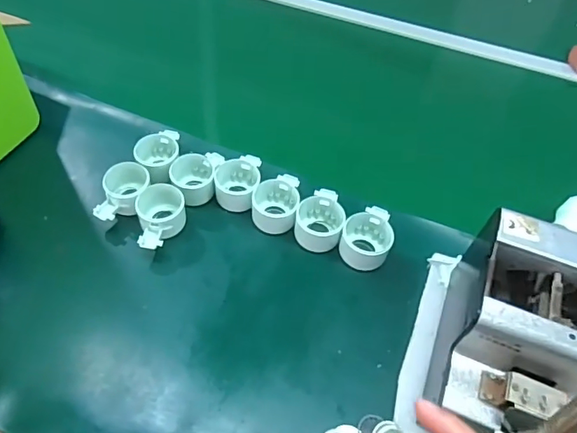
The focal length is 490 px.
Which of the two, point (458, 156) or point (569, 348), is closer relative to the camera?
point (569, 348)

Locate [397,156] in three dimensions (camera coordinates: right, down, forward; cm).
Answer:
(25.2, -14.2, 115.7)

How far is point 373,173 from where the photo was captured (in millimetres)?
1190

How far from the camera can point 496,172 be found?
1064 millimetres

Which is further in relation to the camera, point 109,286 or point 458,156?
point 458,156

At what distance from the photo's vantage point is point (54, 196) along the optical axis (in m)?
0.632

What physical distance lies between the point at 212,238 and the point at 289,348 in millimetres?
169

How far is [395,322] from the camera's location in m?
0.566

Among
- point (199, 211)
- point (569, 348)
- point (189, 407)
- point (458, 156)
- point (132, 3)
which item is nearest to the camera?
point (569, 348)

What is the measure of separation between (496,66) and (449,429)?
870 millimetres

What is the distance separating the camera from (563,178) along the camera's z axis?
99.3cm

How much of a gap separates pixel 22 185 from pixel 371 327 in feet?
1.604

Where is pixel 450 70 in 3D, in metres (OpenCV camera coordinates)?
(0.338, -0.307, 1.039)

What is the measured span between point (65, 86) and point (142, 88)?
17.5cm

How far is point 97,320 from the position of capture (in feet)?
1.796

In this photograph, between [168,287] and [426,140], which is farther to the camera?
[426,140]

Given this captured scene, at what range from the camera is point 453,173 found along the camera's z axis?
1.113 m

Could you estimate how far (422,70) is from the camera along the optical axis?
106.3 centimetres

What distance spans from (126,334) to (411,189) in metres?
0.805

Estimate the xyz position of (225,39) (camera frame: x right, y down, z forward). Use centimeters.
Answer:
(-14.6, -41.2, 109.8)

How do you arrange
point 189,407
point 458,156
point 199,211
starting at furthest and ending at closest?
1. point 458,156
2. point 199,211
3. point 189,407

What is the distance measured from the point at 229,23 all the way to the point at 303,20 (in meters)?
0.166

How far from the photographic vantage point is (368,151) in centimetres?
117.7
